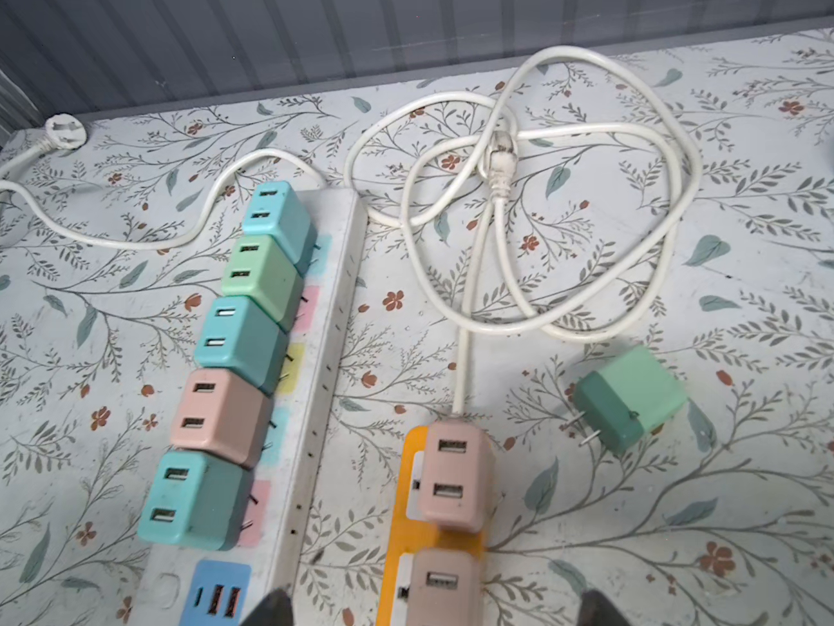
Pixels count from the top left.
**Question:** Measured horizontally, which side edge of the photo is a longer distance from the loose mint plug: right or left?
**Answer:** left

**Question:** In the camera's view, which way, right or left, should the loose mint plug be pushed to move it away from the gripper?
**Answer:** right

